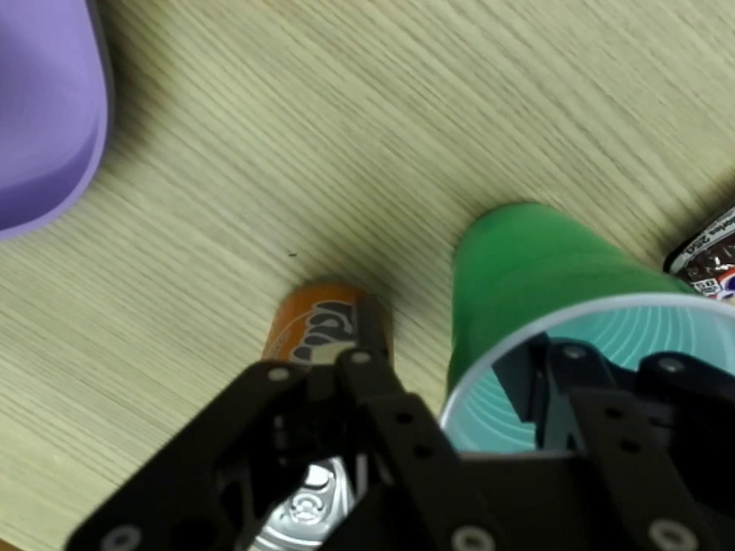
Query: How far back from the lens is pixel 663,158?
Result: About 9.0 inches
Query: Compute the depth of pixel 178,464 in camera coordinates.
Result: About 3.6 inches
Query: In this picture, how far from the camera is the green cup at 527,259?
Result: About 7.0 inches
